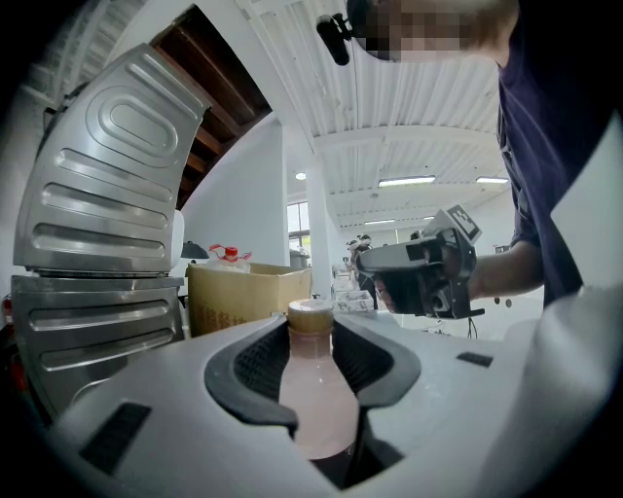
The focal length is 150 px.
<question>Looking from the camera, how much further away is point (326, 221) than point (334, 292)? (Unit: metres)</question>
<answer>0.49 meters</answer>
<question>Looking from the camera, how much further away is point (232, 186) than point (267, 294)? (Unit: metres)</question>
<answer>0.81 meters</answer>
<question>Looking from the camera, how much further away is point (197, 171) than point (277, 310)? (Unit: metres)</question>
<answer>0.70 meters</answer>
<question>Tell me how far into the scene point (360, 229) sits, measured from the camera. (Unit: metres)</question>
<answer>5.41 meters</answer>
